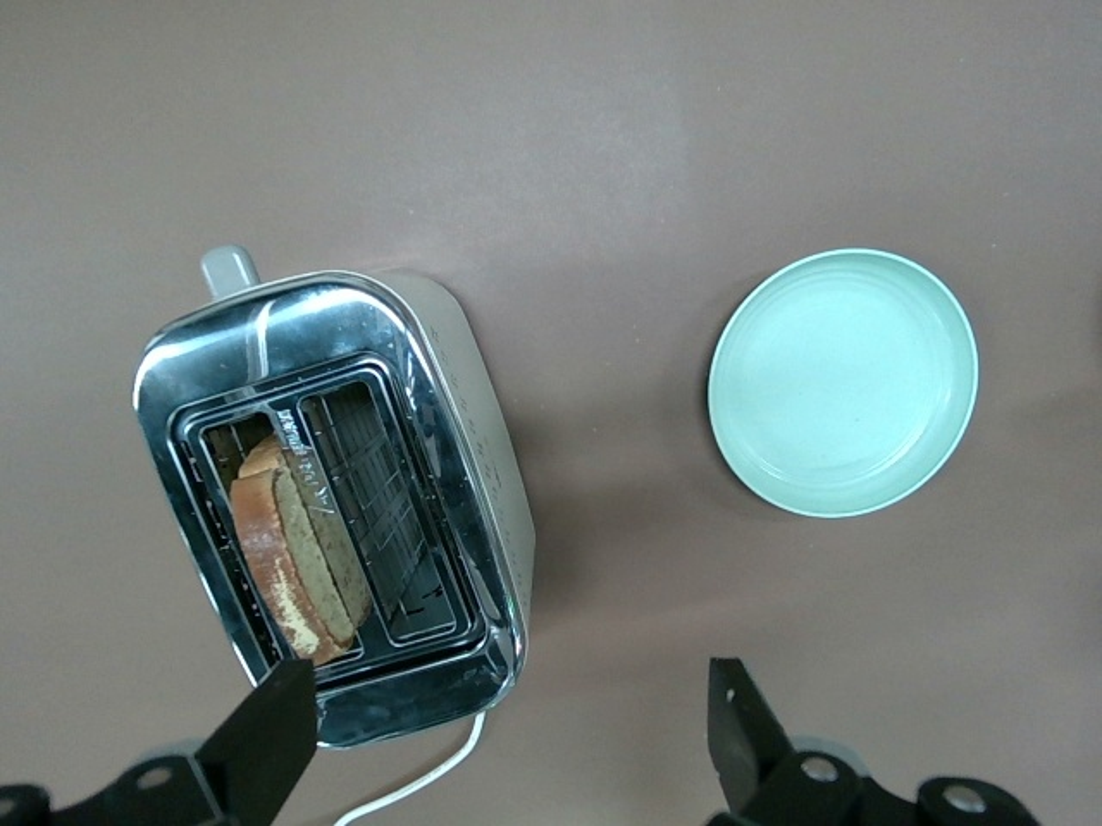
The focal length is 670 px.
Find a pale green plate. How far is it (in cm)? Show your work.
Pixel: (844, 382)
Edge pixels: (744, 482), (941, 285)
Span in pixels = sqrt((941 - 744)^2 + (482 - 285)^2) = 279 px
True span: about 20.0 cm
Distance = focal length * true span / span in pixels = 670 * 20.0 / 279 = 48.0 cm
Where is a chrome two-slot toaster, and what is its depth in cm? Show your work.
Pixel: (362, 369)
Edge pixels: (272, 282), (430, 725)
Span in pixels = sqrt((430 - 272)^2 + (725 - 282)^2) = 470 px
True span: about 24.3 cm
Distance = focal length * true span / span in pixels = 670 * 24.3 / 470 = 34.6 cm
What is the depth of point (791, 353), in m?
0.500
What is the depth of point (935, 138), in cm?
47.3
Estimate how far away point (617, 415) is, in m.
0.513
